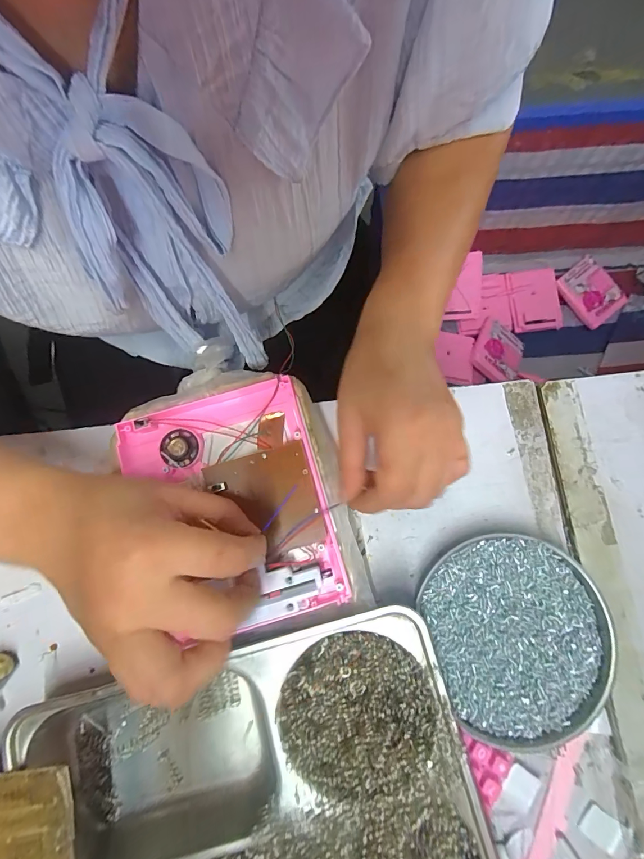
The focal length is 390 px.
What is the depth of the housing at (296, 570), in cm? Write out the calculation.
Opposite edges: (198, 385), (280, 621)
Actual size ≈ 17.9 cm
Size in pixels = √((280 - 198)² + (621 - 385)²) = 250 px
Distance = focal length · actual size / size in pixels = 390 · 17.9 / 250 = 27.9 cm
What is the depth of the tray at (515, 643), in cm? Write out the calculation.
Opposite edges: (515, 534), (515, 753)
Actual size ≈ 15.6 cm
Size in pixels = 753 - 534 = 219 px
Distance = focal length · actual size / size in pixels = 390 · 15.6 / 219 = 27.8 cm
